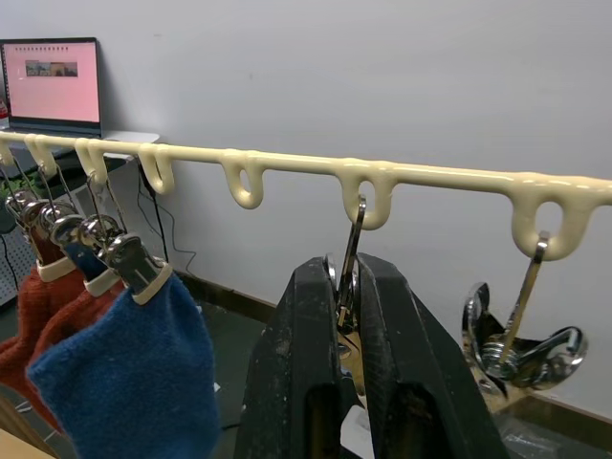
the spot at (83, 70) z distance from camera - 95.1 cm
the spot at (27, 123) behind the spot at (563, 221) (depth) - 94.6 cm
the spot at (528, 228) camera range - 9.1 cm
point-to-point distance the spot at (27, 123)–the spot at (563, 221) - 130.6 cm
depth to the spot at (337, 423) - 6.2 cm
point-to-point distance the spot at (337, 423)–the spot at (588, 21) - 68.6 cm
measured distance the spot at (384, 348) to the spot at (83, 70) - 114.4 cm
